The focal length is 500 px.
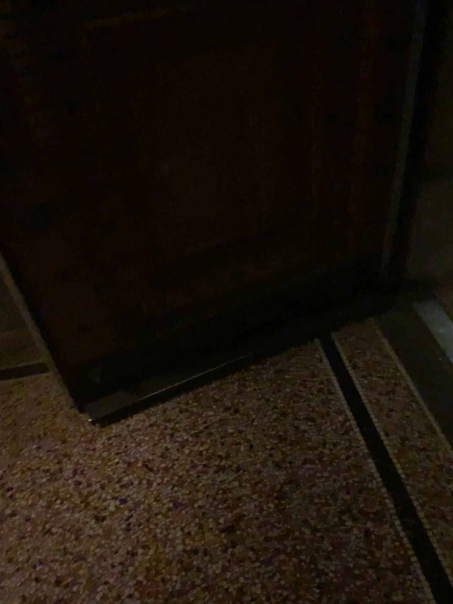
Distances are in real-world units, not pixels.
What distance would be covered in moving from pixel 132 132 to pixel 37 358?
3.57 feet

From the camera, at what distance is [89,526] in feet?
4.64

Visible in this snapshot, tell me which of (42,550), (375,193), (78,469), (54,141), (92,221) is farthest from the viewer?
(375,193)

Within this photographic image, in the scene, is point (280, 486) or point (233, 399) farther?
point (233, 399)

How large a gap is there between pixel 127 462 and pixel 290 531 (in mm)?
534

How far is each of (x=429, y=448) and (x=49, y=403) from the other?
1.26 metres

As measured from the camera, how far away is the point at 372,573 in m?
1.26

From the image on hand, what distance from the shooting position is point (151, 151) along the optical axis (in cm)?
127

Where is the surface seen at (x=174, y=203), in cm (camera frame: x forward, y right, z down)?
(140, -14, -26)

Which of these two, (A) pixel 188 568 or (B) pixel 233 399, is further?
(B) pixel 233 399

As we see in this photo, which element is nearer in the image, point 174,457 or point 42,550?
point 42,550

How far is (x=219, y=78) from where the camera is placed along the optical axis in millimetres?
1249

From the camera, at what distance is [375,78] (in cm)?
144

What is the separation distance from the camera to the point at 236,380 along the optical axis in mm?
1781

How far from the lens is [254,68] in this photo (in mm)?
1274

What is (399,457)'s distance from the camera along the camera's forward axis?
1490 mm

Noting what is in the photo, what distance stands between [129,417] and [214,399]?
0.96 feet

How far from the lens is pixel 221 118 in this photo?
1312mm

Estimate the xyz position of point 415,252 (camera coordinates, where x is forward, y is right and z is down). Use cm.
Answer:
(203, 77, -17)

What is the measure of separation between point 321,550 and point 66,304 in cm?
95

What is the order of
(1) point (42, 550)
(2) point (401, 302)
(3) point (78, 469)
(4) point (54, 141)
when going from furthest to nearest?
(2) point (401, 302) → (3) point (78, 469) → (1) point (42, 550) → (4) point (54, 141)

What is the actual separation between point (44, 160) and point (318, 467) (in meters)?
1.12

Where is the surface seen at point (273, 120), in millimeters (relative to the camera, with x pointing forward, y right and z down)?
(1383, 133, -483)
